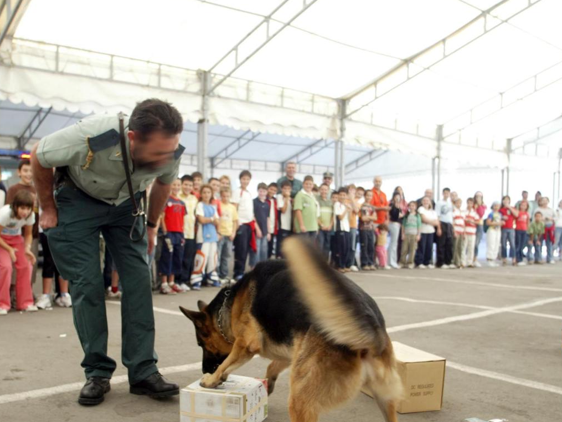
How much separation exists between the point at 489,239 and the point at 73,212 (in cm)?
1421

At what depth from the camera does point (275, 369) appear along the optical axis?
11.4ft

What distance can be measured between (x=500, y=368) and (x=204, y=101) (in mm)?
9272

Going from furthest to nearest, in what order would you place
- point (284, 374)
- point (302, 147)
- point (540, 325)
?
point (302, 147)
point (540, 325)
point (284, 374)

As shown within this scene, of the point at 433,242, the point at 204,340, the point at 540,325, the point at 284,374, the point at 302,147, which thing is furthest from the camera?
the point at 302,147

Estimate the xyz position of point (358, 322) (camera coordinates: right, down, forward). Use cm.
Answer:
(34, 49, 222)

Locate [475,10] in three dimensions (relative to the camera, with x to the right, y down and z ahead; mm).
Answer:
(4651, -4790, 12227)

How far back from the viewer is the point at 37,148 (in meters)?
3.08

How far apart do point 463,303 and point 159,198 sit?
5423 mm

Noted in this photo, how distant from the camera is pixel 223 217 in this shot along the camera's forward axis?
9545 mm

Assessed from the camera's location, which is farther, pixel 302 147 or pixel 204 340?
pixel 302 147

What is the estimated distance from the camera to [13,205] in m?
6.24

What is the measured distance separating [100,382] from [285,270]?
1453mm

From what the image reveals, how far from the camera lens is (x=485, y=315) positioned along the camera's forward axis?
258 inches

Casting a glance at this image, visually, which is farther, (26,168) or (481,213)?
(481,213)

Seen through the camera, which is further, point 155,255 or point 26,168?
point 155,255

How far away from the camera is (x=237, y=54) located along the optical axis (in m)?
11.5

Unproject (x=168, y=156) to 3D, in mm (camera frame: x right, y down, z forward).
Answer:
(-698, -335, 3091)

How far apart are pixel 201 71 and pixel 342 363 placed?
10429 mm

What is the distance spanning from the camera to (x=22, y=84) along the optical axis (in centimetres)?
955

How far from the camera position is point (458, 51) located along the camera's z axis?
13472 millimetres

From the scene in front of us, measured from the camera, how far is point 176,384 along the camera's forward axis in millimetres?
3408

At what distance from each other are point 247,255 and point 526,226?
9961 millimetres
